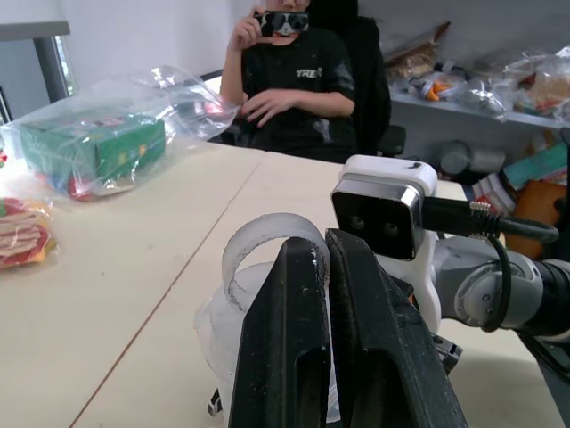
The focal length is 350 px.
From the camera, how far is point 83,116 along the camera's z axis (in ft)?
1.76

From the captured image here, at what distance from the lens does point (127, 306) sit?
0.35 metres

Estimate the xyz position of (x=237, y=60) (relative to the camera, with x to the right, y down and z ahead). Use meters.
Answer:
(-0.129, -0.428, 0.942)

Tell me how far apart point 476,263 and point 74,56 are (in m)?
0.98

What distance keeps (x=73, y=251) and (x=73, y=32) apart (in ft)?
2.28

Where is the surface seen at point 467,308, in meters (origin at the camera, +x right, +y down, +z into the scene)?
(0.126, 0.062, 0.242)

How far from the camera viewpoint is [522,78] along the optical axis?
131.2cm

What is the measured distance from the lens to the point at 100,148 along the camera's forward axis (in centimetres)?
47.4

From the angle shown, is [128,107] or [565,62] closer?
[128,107]

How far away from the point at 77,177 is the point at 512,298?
503mm

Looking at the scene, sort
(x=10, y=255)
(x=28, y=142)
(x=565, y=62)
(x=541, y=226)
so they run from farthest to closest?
(x=565, y=62) → (x=28, y=142) → (x=10, y=255) → (x=541, y=226)

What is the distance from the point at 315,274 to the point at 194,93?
667mm

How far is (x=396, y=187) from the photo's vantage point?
0.515ft

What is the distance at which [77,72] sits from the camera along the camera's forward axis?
86.2 centimetres

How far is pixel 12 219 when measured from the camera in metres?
0.39

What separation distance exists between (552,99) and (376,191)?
4.920 feet

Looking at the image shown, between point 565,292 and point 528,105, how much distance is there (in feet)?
4.43

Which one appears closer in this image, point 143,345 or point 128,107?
point 143,345

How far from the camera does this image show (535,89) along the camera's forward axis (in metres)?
1.27

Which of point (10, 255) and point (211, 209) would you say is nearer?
point (10, 255)

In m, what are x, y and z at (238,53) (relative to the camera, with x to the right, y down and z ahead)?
(-0.126, -0.445, 0.935)

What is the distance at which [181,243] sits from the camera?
0.44 metres

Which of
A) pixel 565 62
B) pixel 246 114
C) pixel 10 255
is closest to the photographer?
pixel 10 255
